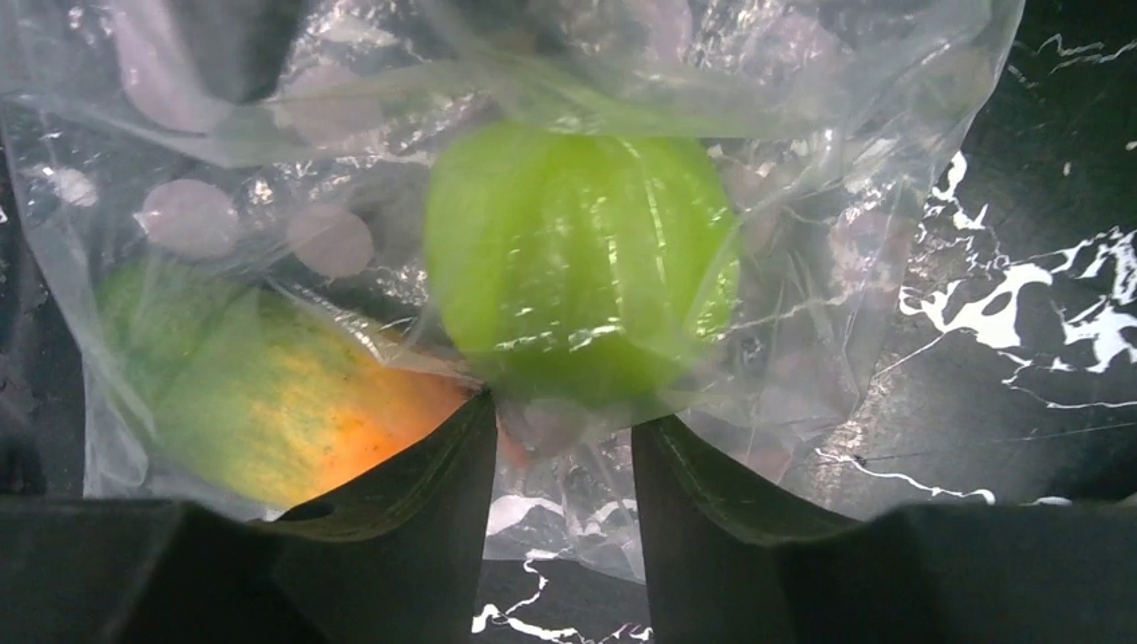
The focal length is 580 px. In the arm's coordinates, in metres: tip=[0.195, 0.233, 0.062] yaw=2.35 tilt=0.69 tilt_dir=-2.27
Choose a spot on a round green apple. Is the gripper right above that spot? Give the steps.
Round green apple: pixel (582, 251)
Where the gripper would land: (562, 402)
Error right in the picture ≈ 0.005 m
Error up in the picture ≈ 0.040 m
Picture right, in the arm's axes = (cos(yaw), sin(yaw)) = (cos(2.35), sin(2.35)) = (-0.703, 0.711)
Picture up, in the arm's axes = (-sin(yaw), cos(yaw)) = (-0.711, -0.703)
Move = error right · picture right + error up · picture up = 0.005 · (-0.703, 0.711) + 0.040 · (-0.711, -0.703) = (-0.032, -0.025) m
Goal = tip + move = (0.195, 0.233) + (-0.032, -0.025) = (0.163, 0.208) m
Length of the move = √((-0.032)² + (-0.025)²) = 0.041 m
Lined up (within 0.02 m)? 0.041 ≥ 0.02, so no
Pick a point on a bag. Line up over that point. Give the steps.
Bag: pixel (385, 207)
Where the gripper would land: (562, 402)
Error right in the picture ≈ -0.058 m
Error up in the picture ≈ 0.051 m
Picture right, in the arm's axes = (cos(yaw), sin(yaw)) = (cos(2.35), sin(2.35)) = (-0.703, 0.711)
Picture up, in the arm's axes = (-sin(yaw), cos(yaw)) = (-0.711, -0.703)
Move = error right · picture right + error up · picture up = -0.058 · (-0.703, 0.711) + 0.051 · (-0.711, -0.703) = (0.005, -0.077) m
Goal = tip + move = (0.195, 0.233) + (0.005, -0.077) = (0.200, 0.156) m
Length of the move = √(0.005² + (-0.077)²) = 0.077 m
Lined up before the move (within 0.02 m)? 0.077 ≥ 0.02, so no
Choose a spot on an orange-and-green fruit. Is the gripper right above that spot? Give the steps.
Orange-and-green fruit: pixel (247, 388)
Where the gripper would land: (562, 402)
Error right in the picture ≈ -0.095 m
Error up in the picture ≈ -0.002 m
Picture right, in the arm's axes = (cos(yaw), sin(yaw)) = (cos(2.35), sin(2.35)) = (-0.703, 0.711)
Picture up, in the arm's axes = (-sin(yaw), cos(yaw)) = (-0.711, -0.703)
Move = error right · picture right + error up · picture up = -0.095 · (-0.703, 0.711) + (-0.002) · (-0.711, -0.703) = (0.068, -0.066) m
Goal = tip + move = (0.195, 0.233) + (0.068, -0.066) = (0.263, 0.167) m
Length of the move = √(0.068² + (-0.066)²) = 0.095 m
Lined up (within 0.02 m)? 0.095 ≥ 0.02, so no
